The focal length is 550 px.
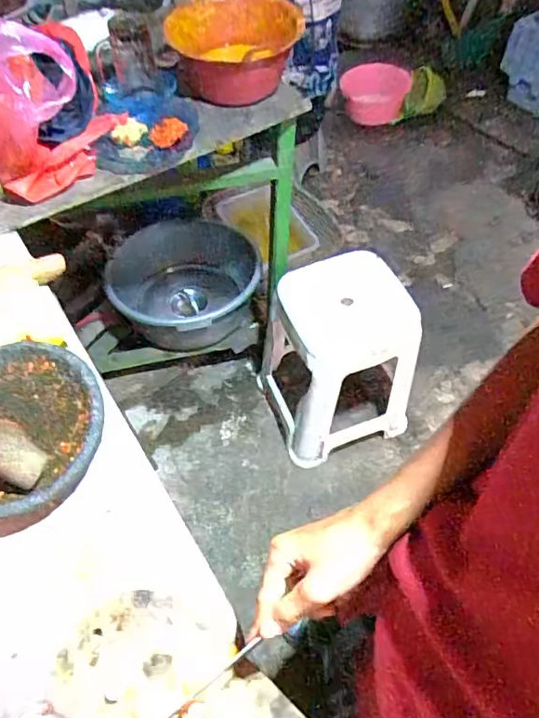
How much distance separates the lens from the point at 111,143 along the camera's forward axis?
0.923 metres

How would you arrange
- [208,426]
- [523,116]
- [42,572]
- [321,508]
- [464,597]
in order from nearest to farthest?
1. [464,597]
2. [42,572]
3. [321,508]
4. [208,426]
5. [523,116]

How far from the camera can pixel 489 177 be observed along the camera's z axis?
2251 mm

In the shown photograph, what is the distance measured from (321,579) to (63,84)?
0.800 m

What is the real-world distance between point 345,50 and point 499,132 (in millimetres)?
724

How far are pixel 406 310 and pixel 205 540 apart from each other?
0.764m

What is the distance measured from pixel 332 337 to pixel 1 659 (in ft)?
3.047

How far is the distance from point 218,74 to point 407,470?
973mm

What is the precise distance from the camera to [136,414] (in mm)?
1615

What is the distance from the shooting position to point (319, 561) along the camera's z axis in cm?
41.5

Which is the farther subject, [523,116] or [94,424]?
[523,116]

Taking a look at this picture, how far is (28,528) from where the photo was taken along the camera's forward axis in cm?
56.4

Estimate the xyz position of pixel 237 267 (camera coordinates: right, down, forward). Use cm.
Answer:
(-10.8, -29.5, 181.7)

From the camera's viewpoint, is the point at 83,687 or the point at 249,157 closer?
the point at 83,687

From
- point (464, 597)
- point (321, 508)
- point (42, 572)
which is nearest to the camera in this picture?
point (464, 597)

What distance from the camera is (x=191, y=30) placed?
1058mm

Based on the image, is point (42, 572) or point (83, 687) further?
point (42, 572)

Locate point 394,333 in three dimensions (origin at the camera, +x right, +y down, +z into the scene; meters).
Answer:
(0.282, -0.054, 1.267)

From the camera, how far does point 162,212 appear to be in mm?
2007

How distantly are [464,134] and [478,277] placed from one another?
86.4cm

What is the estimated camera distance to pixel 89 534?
21.96 inches

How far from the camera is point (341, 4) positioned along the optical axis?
2123 mm

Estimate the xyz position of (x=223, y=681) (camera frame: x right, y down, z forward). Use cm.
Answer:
(-4.1, 29.2, 47.2)
